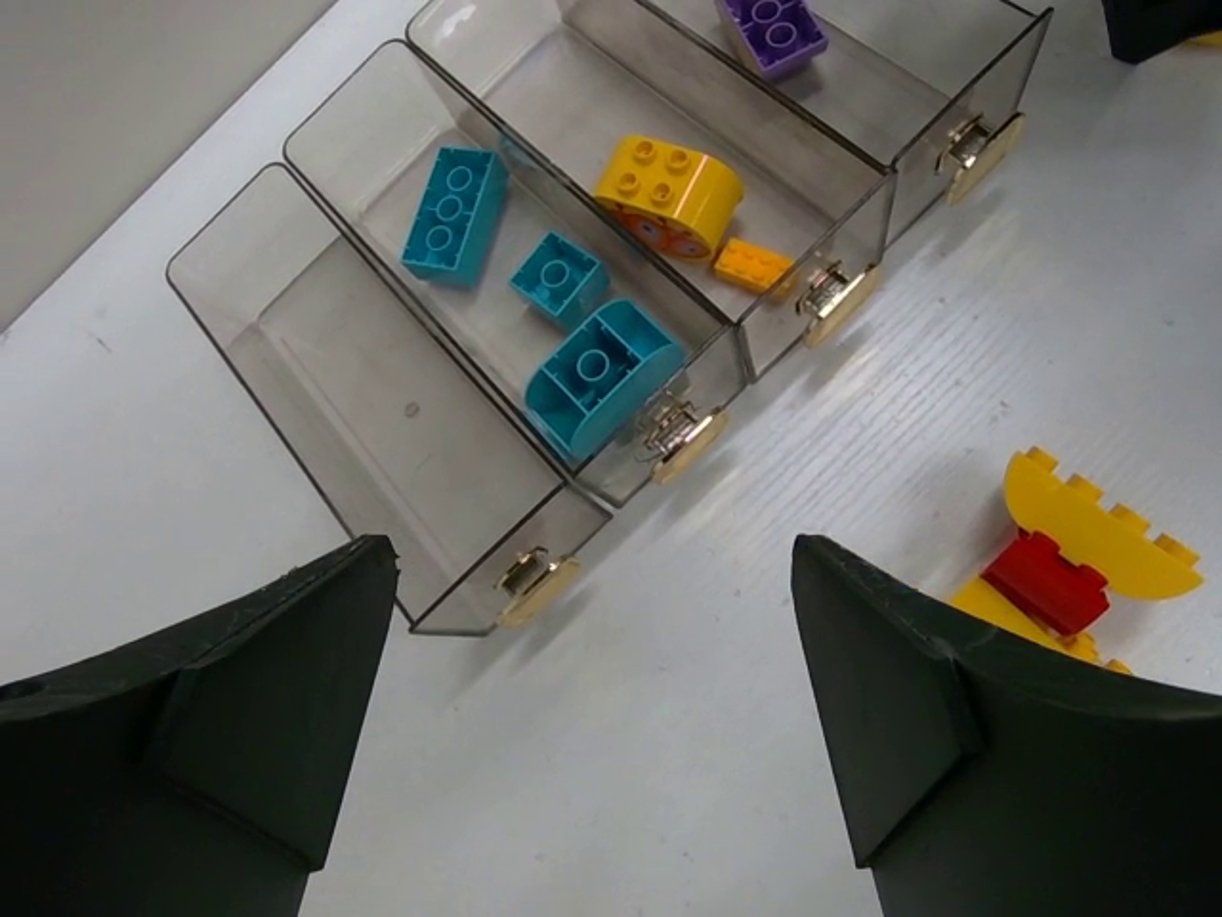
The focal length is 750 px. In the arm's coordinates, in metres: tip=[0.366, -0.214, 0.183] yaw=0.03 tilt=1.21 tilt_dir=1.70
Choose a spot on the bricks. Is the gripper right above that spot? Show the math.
Bricks: at (455, 214)
Going straight down, the gripper lands at: (712, 626)
Error right in the image ≈ -0.108 m
Error up in the image ≈ 0.192 m
Image right, in the arm's axes = (cos(yaw), sin(yaw)) = (cos(0.03), sin(0.03)) = (1.000, 0.030)
Image up, in the arm's axes = (-sin(yaw), cos(yaw)) = (-0.030, 1.000)
Move = error right × image right + error up × image up = -0.108 × (1.000, 0.030) + 0.192 × (-0.030, 1.000) = (-0.114, 0.189) m
Goal = tip + move = (0.366, -0.214) + (-0.114, 0.189) = (0.252, -0.025) m
Length of the move = √((-0.114)² + 0.189²) = 0.221 m
Lined up (within 0.02 m)? 0.221 ≥ 0.02, so no
